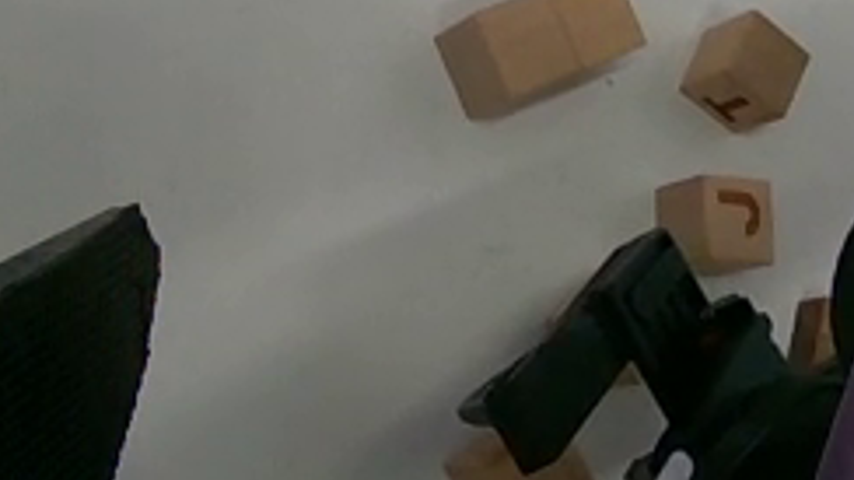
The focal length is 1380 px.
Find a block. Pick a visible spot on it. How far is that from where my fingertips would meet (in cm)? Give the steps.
Where the fingertips would meet: pixel (539, 238), depth ≈ 14.9 cm
Block: pixel (743, 82), depth ≈ 48.7 cm
Forward = object depth − fingertip depth = 48.7 − 14.9 = 33.8 cm
Right of the fingertips ≈ 5.9 cm
Down from the fingertips ≈ -1.5 cm
Straight-line distance = √(forward² + right² + down²) = √(33.8² + 5.9² + (-1.5)²) = 34.3 cm
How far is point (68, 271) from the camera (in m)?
0.128
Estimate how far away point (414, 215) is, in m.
0.438
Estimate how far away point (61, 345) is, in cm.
12.6
